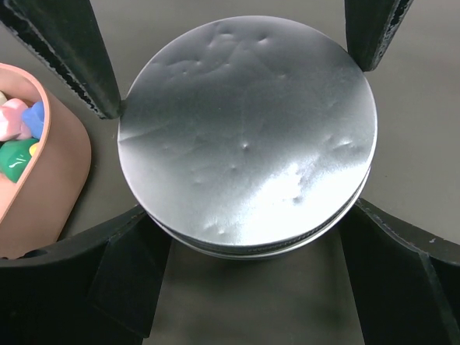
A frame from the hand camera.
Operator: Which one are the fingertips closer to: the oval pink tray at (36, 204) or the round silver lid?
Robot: the round silver lid
